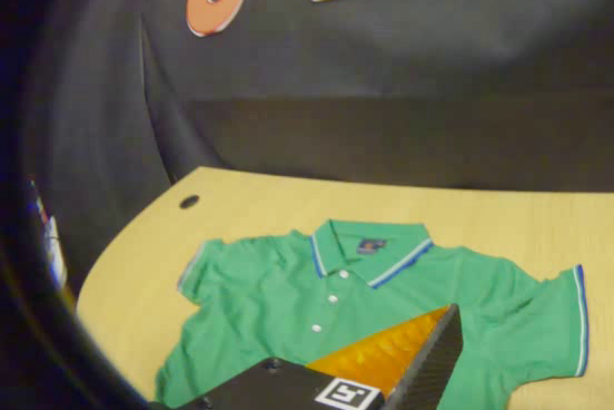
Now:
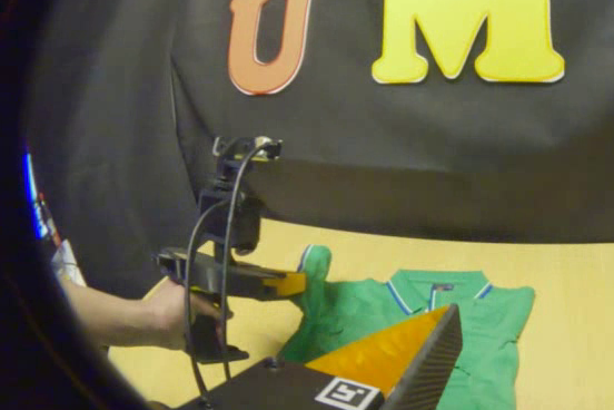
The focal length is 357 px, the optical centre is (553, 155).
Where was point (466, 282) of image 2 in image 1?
[402, 237]
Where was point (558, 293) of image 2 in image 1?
[523, 257]
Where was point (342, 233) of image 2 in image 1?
[285, 180]
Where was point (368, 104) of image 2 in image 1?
[305, 27]
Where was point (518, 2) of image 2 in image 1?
out of view
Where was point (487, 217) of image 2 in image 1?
[438, 157]
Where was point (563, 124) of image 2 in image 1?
[525, 26]
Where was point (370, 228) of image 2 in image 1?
[314, 174]
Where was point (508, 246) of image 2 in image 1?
[465, 194]
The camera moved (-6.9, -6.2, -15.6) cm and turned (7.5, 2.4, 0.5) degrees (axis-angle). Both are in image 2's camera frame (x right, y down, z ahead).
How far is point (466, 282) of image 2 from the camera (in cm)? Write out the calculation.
Same point in image 1: (402, 237)
Lens distortion: too large to triangulate
Depth: about 54.4 cm
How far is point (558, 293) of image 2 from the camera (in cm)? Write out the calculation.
Same point in image 1: (523, 257)
Lens distortion: too large to triangulate
Depth: about 54.1 cm
